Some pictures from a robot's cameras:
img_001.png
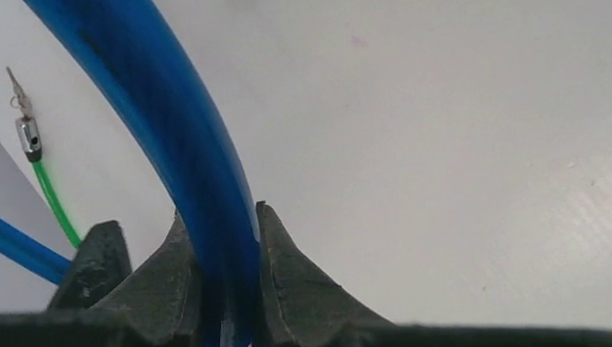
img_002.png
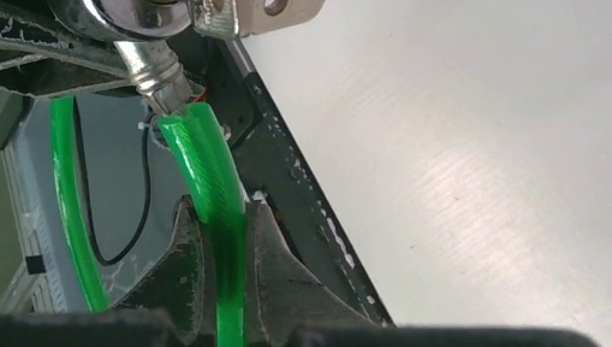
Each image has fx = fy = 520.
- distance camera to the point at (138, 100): 55 cm
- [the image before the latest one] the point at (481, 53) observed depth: 29 cm
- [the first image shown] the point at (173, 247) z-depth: 10 cm
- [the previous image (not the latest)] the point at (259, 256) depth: 10 cm
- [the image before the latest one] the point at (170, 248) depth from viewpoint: 10 cm
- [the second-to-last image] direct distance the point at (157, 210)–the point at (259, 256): 45 cm
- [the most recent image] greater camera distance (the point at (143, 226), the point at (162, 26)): the point at (143, 226)
